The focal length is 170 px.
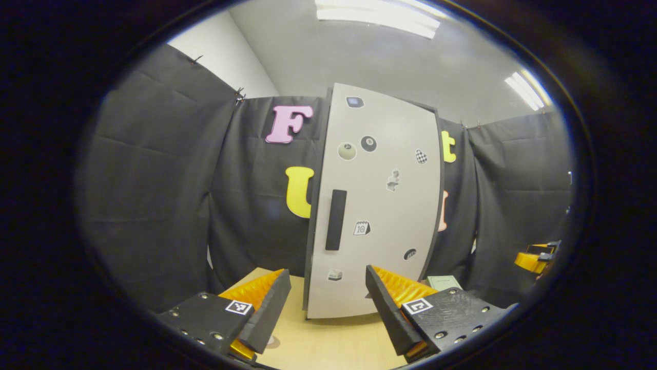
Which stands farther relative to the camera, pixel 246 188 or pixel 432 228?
pixel 246 188

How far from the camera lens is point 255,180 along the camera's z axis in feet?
3.109

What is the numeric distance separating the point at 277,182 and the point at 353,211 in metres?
0.636

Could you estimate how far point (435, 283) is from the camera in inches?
24.42

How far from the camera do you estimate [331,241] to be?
434mm

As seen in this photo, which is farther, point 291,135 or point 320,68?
point 320,68

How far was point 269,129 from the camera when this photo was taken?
100.3 centimetres

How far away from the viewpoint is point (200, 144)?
79.2cm

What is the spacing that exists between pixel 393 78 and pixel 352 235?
89.47 inches

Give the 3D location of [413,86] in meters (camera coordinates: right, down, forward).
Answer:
(1.172, -1.565, 1.599)

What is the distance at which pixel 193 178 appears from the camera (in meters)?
0.761

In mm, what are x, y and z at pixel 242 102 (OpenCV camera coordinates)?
(-712, -809, 1052)

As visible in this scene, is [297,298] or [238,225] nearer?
[297,298]

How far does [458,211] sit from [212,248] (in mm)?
1750

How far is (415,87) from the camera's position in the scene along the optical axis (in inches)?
63.19

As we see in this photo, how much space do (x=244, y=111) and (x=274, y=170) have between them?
0.636 meters

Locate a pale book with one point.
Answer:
(444, 283)

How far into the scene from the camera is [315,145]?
1000mm
